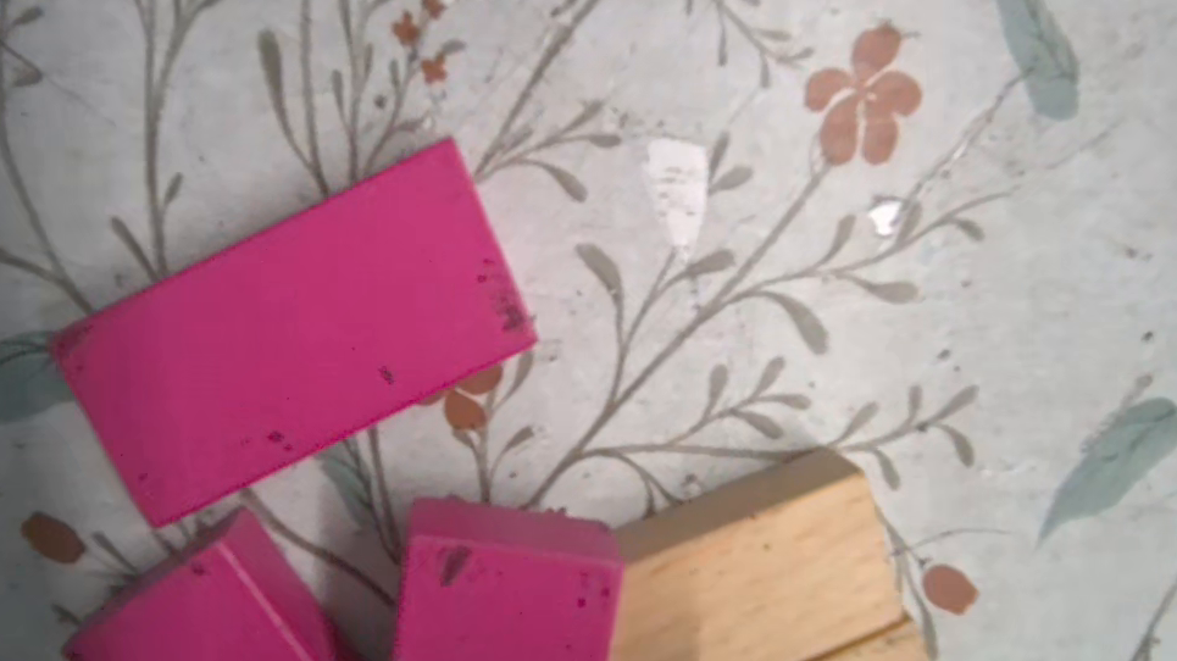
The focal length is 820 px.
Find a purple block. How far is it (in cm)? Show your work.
Pixel: (342, 316)
Endpoints: (99, 437), (494, 240)
Apparent span = √((494 - 99)² + (437 - 240)²) = 441 px
True span ≈ 5.8 cm
Distance = focal length × true span / apparent span = 820 × 5.8 / 441 = 10.8 cm
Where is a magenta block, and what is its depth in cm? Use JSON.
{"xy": [512, 581], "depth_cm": 10.4}
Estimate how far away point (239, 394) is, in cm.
11.1
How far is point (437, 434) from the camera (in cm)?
12.8
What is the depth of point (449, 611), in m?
0.104
